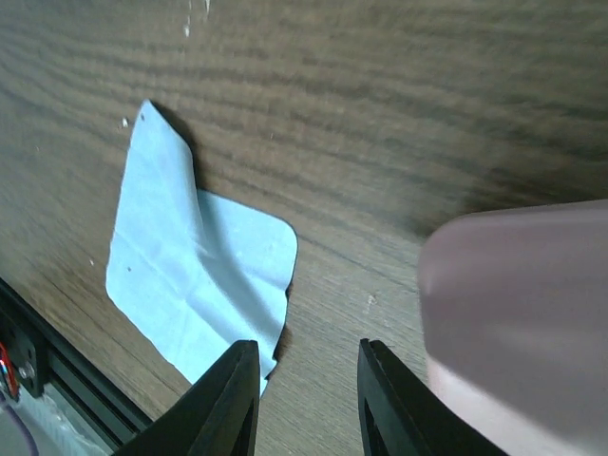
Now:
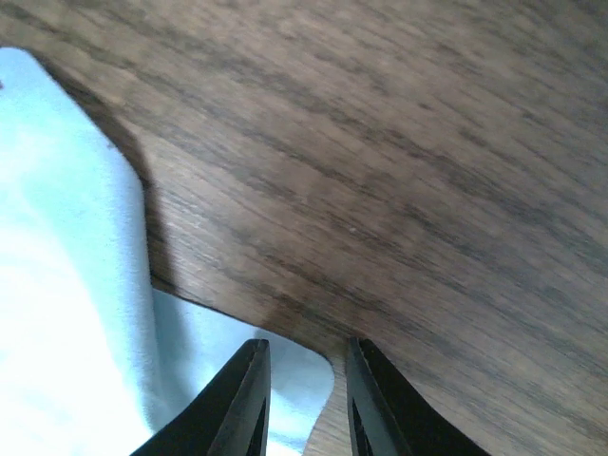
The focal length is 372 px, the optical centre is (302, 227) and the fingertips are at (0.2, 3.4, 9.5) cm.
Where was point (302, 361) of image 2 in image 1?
[270, 223]
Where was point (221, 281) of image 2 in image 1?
[226, 183]
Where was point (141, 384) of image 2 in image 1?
[193, 239]
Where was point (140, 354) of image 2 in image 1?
[192, 224]
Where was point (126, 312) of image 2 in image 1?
[188, 202]
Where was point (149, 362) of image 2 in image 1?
[197, 228]
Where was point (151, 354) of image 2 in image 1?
[198, 224]
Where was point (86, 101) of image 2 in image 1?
[166, 113]
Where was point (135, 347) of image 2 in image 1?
[192, 219]
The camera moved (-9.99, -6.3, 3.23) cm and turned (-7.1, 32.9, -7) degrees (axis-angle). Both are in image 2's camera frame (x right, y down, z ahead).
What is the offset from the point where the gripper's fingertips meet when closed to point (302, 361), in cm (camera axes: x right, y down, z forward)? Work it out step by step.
Same point in image 1: (270, 223)
Lens distortion: small
With the camera's turn undone = (270, 223) rotated by (7.1, -32.9, 7) degrees = (16, 147)
Parallax in x = 16 − 302 = -286 px
Pixels from centre = 16 − 302 = -286 px
Depth = (focal length × move right − pixels from centre × move ahead) ÷ parallax = (372 × (-9.99) − (-286) × 3.23) ÷ (-286) = (-3716.28 − (-923.78)) ÷ (-286) = -2792.5 ÷ (-286) = 9.8 cm
Right of the camera = (x − centre x) × depth ÷ focal length = (302 − 302) × 9.8 ÷ 372 = 0.0 cm
Down from the camera = (y − centre y) × depth ÷ focal length = (361 − 227) × 9.8 ÷ 372 = 3.5 cm
From the fingertips = (right, down, depth) − fingertips = (0.0, 3.5, 9.8) − (0.2, 3.4, 9.5) = (-0.2, 0.1, 0.3) cm
Is that point where the fingertips would close? yes
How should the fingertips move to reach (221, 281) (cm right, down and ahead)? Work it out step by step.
Same point in image 1: (226, 183)
Lens distortion: small
With the camera's turn undone = (226, 183) rotated by (7.1, -32.9, 7) degrees = (-57, 79)
Parallax in x = -57 − 221 = -278 px
Pixels from centre = -57 − 302 = -359 px
Depth = (focal length × move right − pixels from centre × move ahead) ÷ parallax = (372 × (-9.99) − (-359) × 3.23) ÷ (-278) = (-3716.28 − (-1159.57)) ÷ (-278) = -2556.71 ÷ (-278) = 9.2 cm
Right of the camera = (x − centre x) × depth ÷ focal length = (221 − 302) × 9.2 ÷ 372 = -2.0 cm
Down from the camera = (y − centre y) × depth ÷ focal length = (281 − 227) × 9.2 ÷ 372 = 1.3 cm
From the fingertips = (right, down, depth) − fingertips = (-2.0, 1.3, 9.2) − (0.2, 3.4, 9.5) = (-2.2, -2.1, -0.3) cm
Is that point where the fingertips would close? no
